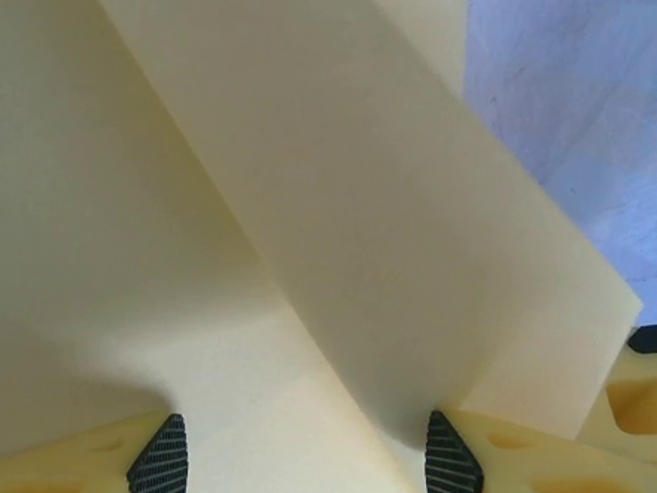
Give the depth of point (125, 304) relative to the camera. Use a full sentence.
From the lens, point (125, 304) is about 7.7 cm away.

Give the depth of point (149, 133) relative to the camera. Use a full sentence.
From the lens, point (149, 133) is about 6.9 cm away.

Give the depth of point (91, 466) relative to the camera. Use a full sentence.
From the lens, point (91, 466) is about 7.0 cm away.

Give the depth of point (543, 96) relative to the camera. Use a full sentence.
From the lens, point (543, 96) is about 13.3 cm away.

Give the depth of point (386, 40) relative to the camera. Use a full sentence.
From the lens, point (386, 40) is about 9.0 cm away.

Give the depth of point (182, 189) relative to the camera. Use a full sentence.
From the lens, point (182, 189) is about 7.6 cm away.

